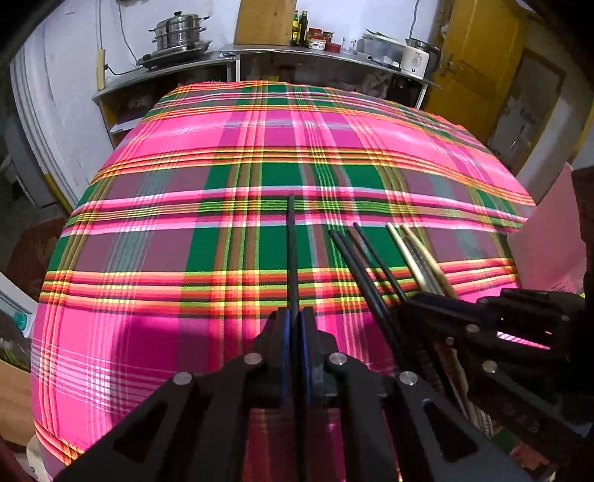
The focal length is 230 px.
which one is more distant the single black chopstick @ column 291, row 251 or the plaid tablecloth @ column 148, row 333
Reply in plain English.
The single black chopstick is the more distant one.
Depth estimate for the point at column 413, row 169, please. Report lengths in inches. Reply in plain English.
About 9 inches from the camera.
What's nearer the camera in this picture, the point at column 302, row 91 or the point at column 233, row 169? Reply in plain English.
the point at column 233, row 169
